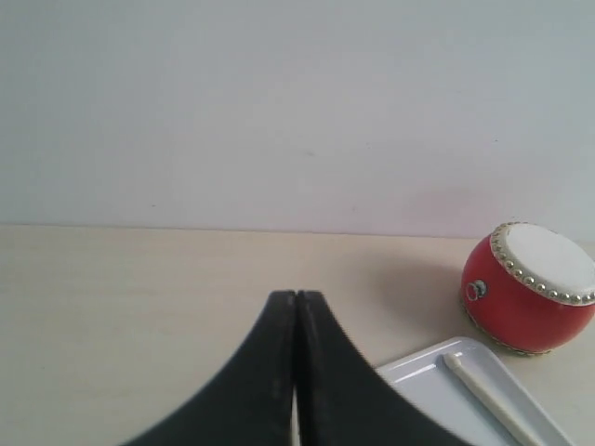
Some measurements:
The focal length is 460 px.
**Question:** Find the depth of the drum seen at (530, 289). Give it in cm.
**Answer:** Roughly 50.8cm from the viewpoint.

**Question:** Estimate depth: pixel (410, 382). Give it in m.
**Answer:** 0.493m, roughly.

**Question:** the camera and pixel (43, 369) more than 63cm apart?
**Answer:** no

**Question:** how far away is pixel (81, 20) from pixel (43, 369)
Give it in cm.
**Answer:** I'd say 33.4cm.

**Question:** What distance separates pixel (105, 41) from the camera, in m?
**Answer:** Its depth is about 0.466m.

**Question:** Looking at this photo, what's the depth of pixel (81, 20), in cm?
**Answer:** 45.2cm.

